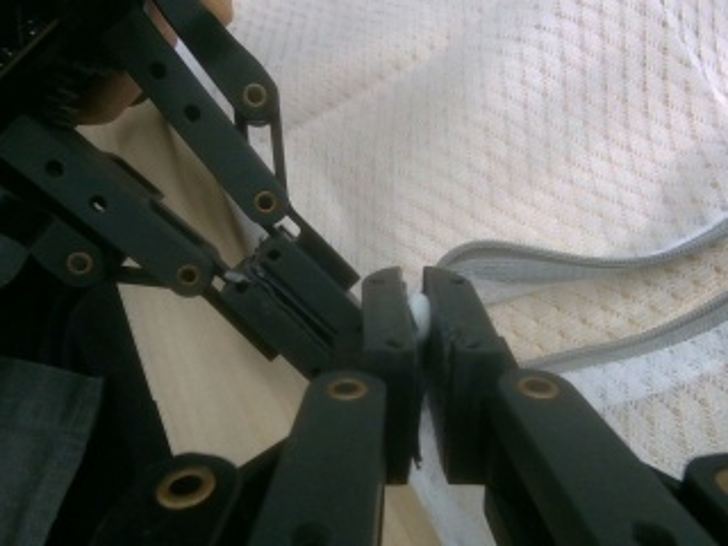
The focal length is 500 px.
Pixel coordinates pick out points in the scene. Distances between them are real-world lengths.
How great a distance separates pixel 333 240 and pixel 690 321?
10.1cm

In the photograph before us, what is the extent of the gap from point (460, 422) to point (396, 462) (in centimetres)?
1.2

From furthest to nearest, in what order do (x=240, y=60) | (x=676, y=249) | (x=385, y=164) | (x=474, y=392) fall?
(x=385, y=164) > (x=676, y=249) > (x=240, y=60) > (x=474, y=392)

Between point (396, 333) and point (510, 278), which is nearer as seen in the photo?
point (396, 333)

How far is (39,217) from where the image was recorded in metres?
0.10

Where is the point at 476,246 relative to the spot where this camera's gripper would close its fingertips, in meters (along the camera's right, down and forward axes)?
(0.023, -0.016, 0.030)

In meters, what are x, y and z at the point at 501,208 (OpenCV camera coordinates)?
(0.041, -0.019, 0.147)

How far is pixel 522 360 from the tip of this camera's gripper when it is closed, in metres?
0.04

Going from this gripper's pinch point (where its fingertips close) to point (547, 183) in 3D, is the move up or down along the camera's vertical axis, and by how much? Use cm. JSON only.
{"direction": "up", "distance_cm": 3.5}

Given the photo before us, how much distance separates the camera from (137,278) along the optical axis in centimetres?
11.9

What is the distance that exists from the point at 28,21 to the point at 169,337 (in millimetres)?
95

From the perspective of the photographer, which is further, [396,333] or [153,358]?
[153,358]

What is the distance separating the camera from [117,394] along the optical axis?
0.629ft

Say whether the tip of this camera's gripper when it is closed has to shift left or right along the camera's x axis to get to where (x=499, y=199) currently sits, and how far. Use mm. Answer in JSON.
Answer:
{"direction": "right", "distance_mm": 32}

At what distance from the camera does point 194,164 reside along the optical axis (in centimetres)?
18.0

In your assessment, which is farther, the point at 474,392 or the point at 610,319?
the point at 610,319

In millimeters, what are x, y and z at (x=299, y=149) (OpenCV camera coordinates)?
(-23, -43, 173)

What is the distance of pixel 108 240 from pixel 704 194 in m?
0.15

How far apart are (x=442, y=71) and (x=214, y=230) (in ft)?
0.31

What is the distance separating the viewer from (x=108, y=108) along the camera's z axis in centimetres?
11.6

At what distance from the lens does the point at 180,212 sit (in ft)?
0.57

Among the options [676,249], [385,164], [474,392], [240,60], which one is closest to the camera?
[474,392]

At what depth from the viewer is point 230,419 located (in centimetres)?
14.6

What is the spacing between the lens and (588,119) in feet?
0.49

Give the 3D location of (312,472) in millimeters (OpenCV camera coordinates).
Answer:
(-6, 22, 54)

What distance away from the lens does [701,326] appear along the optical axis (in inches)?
4.87
